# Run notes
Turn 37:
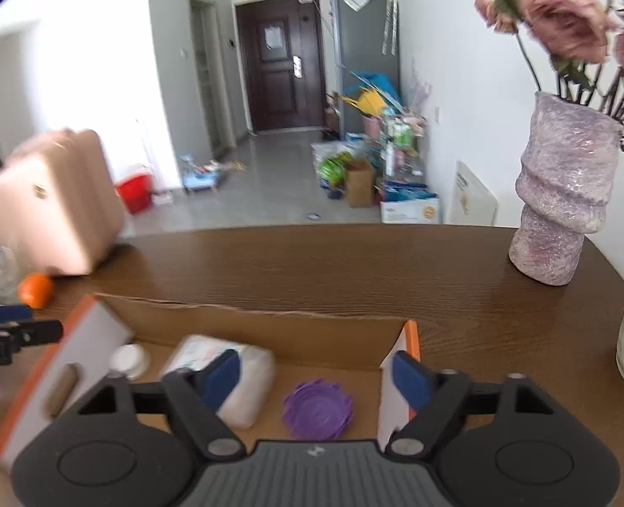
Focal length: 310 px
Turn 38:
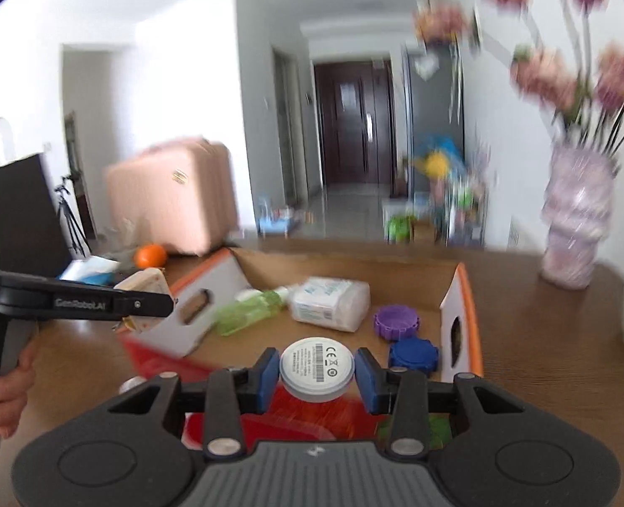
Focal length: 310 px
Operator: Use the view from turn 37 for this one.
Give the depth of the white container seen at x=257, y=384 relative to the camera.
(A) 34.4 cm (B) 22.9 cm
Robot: B
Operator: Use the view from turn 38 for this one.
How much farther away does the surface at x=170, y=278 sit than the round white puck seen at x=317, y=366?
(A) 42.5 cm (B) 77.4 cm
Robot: A
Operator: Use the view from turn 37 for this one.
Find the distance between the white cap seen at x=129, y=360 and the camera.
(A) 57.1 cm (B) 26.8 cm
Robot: B
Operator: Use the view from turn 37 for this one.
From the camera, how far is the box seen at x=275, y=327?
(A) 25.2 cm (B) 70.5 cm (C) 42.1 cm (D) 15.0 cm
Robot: A
